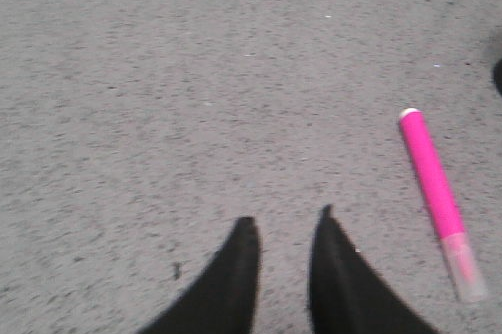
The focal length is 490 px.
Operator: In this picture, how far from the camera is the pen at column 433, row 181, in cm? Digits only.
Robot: 30.4
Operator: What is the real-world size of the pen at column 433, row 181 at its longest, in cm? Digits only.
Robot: 12.9
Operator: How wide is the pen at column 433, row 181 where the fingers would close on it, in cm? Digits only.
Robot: 1.5
